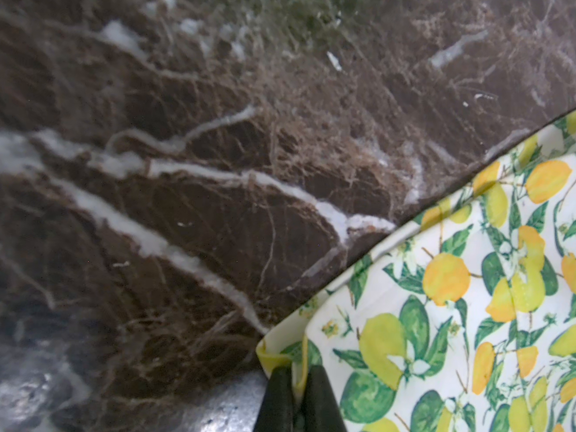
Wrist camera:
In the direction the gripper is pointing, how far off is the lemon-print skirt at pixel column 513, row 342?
4.5 centimeters in the pointing direction.
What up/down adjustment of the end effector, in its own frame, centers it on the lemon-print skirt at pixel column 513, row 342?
Go 3.4 centimeters down.
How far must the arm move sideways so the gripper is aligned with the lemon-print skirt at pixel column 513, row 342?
I'd say 11.1 centimeters to the right.
